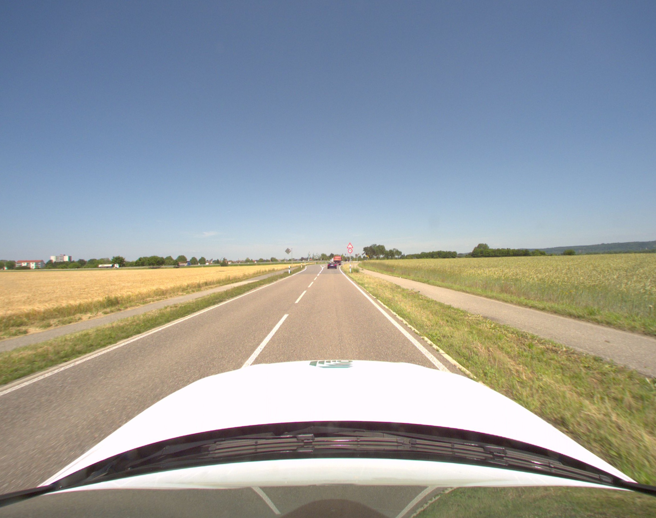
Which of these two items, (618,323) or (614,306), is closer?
(618,323)

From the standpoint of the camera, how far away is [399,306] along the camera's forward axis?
8.51m

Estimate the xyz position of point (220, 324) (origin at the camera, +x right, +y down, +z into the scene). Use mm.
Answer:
(-2680, 1613, 6607)

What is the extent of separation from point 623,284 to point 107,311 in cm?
2036

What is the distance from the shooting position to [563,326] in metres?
7.08

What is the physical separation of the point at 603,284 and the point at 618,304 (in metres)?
1.04

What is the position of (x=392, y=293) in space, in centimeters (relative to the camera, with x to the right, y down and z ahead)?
(297, 156, 1215)

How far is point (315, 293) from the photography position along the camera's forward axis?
493 inches

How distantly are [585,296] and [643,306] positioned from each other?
178cm

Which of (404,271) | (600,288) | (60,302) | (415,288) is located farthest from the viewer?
(404,271)

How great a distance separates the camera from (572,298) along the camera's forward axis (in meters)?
10.3

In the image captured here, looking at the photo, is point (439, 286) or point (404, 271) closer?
point (439, 286)

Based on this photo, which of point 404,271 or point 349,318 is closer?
point 349,318

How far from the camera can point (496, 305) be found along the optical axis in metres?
10.3

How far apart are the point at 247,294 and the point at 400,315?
25.5ft

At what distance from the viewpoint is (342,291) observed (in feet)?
43.0

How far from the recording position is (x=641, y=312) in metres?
8.14

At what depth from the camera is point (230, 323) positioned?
664 cm

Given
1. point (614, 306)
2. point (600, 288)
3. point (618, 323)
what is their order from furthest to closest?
point (600, 288) > point (614, 306) > point (618, 323)

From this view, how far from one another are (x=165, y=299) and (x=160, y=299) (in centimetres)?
47

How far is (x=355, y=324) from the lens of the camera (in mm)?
6255

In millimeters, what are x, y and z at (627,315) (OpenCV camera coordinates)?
(8549, 1589, 7572)

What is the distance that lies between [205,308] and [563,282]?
47.1ft
